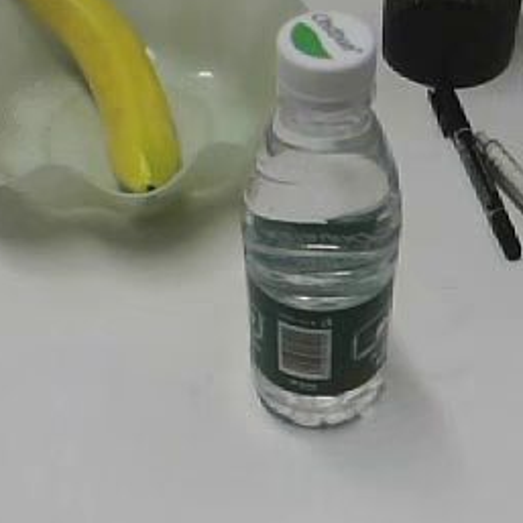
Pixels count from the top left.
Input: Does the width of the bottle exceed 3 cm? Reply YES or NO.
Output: YES.
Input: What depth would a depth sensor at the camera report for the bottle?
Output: Approximately 34.4 cm.
